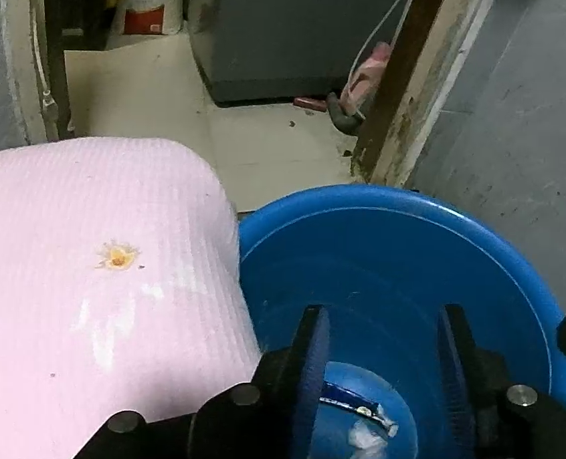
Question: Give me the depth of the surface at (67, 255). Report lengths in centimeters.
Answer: 15.0 centimeters

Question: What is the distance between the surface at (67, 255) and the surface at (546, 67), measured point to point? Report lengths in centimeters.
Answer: 73.0 centimeters

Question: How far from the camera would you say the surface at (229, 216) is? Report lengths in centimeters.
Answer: 20.7 centimeters

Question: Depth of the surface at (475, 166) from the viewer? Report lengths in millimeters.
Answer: 774 millimeters

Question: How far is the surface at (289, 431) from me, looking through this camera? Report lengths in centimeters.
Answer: 7.8 centimeters

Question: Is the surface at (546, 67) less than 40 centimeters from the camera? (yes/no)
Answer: no

